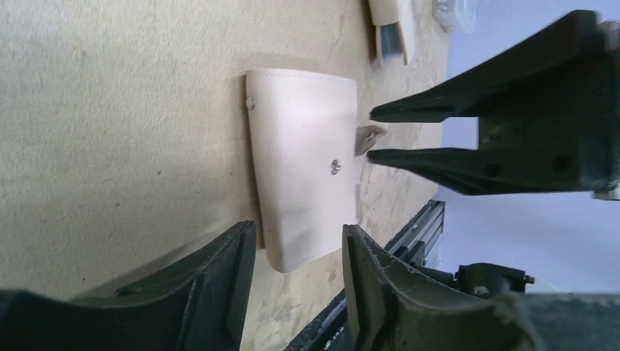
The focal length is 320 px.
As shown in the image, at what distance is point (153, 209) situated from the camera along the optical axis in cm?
12.9

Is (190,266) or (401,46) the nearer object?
(190,266)

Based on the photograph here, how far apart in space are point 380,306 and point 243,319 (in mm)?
76

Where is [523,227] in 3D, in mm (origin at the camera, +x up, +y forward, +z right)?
(-102, 626, 419)

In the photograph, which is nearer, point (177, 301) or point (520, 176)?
point (177, 301)

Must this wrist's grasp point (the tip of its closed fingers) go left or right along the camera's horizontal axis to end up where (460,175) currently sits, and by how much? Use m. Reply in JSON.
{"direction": "right", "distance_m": 0.096}

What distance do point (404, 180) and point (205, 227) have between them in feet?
1.108

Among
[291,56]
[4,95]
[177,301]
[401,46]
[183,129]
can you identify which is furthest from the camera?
[401,46]

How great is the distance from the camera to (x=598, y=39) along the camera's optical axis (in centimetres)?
13.5

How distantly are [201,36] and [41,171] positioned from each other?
0.082 meters

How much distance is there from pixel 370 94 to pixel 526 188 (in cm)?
17.0

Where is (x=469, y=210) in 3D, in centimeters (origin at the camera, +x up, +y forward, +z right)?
(-7.4, 67.9, 33.5)

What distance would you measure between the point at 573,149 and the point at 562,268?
621mm

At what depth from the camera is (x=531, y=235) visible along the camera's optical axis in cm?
62.1

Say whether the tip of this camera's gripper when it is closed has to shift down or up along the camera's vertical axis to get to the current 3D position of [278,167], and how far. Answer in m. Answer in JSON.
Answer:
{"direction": "up", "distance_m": 0.029}

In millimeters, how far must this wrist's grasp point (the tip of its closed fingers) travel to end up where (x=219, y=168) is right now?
49

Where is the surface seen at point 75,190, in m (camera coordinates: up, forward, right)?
(-0.005, 0.105, -0.080)

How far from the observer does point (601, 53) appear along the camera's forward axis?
0.451 feet

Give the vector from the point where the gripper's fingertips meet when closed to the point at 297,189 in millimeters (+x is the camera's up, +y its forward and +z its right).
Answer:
(18, 21, -2)

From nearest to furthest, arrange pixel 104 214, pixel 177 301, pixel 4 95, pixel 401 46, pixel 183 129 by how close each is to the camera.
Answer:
pixel 177 301 → pixel 4 95 → pixel 104 214 → pixel 183 129 → pixel 401 46

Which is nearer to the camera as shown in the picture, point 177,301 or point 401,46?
point 177,301

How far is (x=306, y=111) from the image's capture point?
16.8cm

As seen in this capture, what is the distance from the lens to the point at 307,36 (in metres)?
0.208

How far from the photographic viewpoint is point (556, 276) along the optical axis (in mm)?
608

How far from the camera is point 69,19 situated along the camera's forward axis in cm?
9.8

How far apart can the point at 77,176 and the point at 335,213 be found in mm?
133

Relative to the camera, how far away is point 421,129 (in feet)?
1.591
